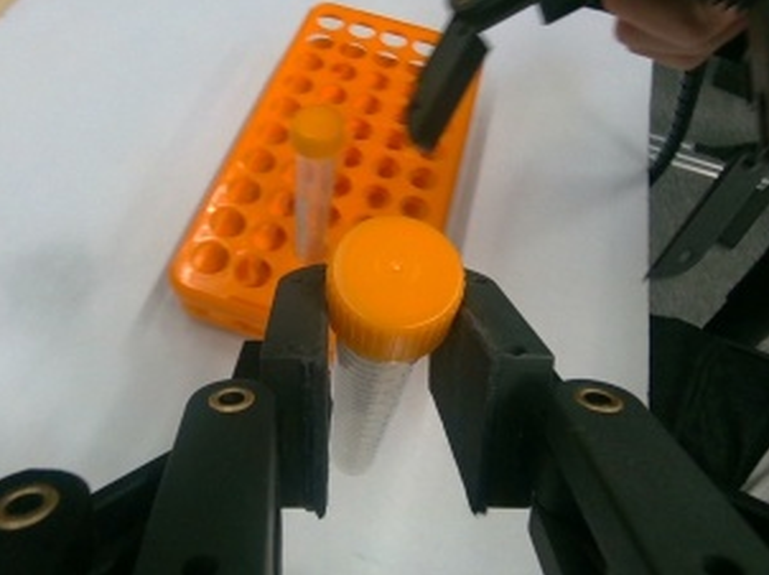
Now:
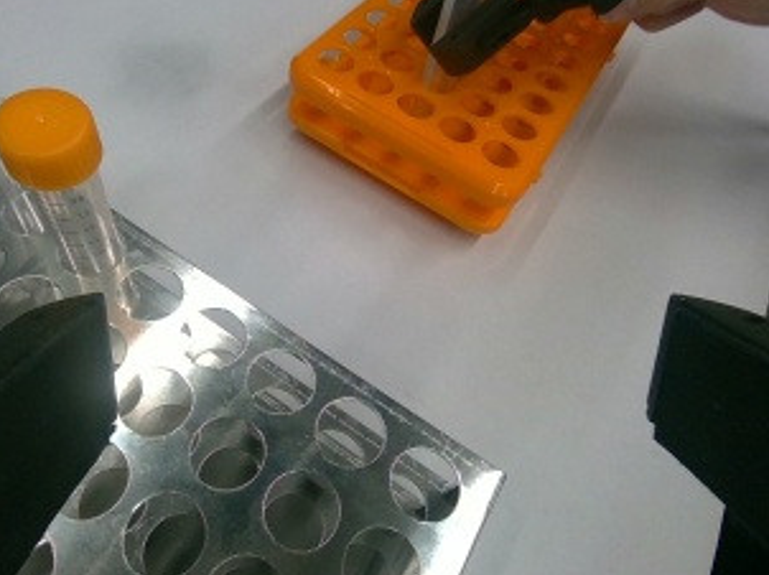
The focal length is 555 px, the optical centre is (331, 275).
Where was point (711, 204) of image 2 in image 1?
[584, 255]
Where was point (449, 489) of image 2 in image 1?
out of view
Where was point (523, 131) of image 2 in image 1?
hidden
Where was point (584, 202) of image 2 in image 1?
hidden
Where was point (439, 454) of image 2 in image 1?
out of view
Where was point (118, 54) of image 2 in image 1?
out of view
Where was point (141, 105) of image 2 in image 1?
[35, 330]
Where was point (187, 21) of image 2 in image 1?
[54, 213]
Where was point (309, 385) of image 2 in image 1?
out of view
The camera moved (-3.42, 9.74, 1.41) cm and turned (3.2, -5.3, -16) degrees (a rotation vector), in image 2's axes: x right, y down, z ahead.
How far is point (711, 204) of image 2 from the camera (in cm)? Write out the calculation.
In image 1: (584, 255)
Lens distortion: small
Corrected for the turn = (584, 255) rotated by (-3.2, 5.3, 16) degrees = (640, 367)
Shift in y = 367 − 204 = 163 px
Pixels from centre = 367 − 275 = 92 px
Depth = (focal length × move down − pixels from centre × move ahead) ÷ shift = (555 × 9.74 − 92 × 1.41) ÷ 163 = (5405.7 − 129.72) ÷ 163 = 5275.98 ÷ 163 = 32.4 cm
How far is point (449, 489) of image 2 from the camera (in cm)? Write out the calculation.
In image 1: out of view, so can't triangulate
Depth ≈ 14.5 cm
